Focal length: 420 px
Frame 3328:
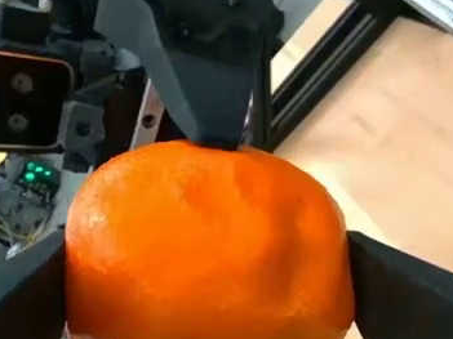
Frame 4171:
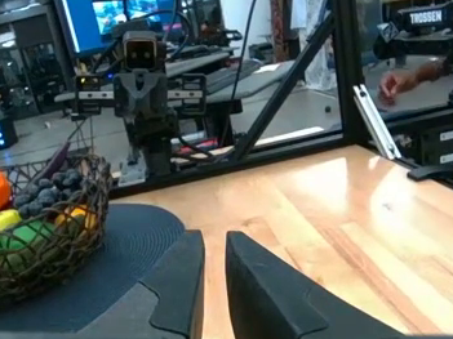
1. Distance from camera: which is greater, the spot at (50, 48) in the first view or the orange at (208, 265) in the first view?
the spot at (50, 48) in the first view
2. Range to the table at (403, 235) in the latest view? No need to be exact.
47 cm
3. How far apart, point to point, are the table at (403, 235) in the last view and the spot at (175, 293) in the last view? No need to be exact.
45 cm
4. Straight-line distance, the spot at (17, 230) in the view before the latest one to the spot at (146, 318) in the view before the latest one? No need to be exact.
504 cm
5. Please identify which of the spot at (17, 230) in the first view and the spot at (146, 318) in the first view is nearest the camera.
the spot at (146, 318) in the first view
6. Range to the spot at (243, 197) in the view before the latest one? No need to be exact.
9 cm
